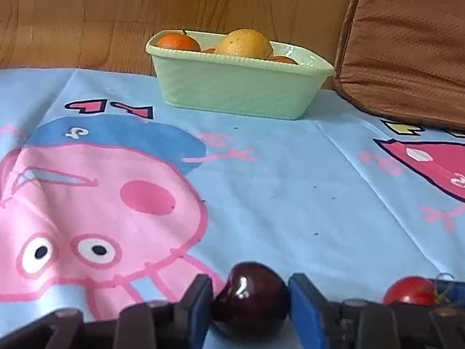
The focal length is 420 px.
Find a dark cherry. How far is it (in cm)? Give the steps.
Position in the image: (252, 301)
Edge pixels: (223, 288), (282, 321)
Span in pixels = √((282 - 223)² + (321 - 288)²) = 68 px
Actual span ≈ 2.5 cm
Depth = focal length × actual span / span in pixels = 420 × 2.5 / 68 = 15.4 cm
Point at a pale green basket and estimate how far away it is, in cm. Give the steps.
Position in the image: (235, 83)
Edge pixels: (154, 66), (321, 85)
Span in pixels = √((321 - 154)² + (85 - 66)²) = 168 px
Actual span ≈ 14.8 cm
Depth = focal length × actual span / span in pixels = 420 × 14.8 / 168 = 37.0 cm
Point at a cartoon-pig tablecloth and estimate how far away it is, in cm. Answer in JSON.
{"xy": [302, 184], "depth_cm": 27.0}
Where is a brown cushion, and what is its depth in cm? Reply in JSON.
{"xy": [436, 39], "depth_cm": 53.6}
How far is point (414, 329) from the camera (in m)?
0.093
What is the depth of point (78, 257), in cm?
17.3
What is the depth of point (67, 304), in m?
0.145
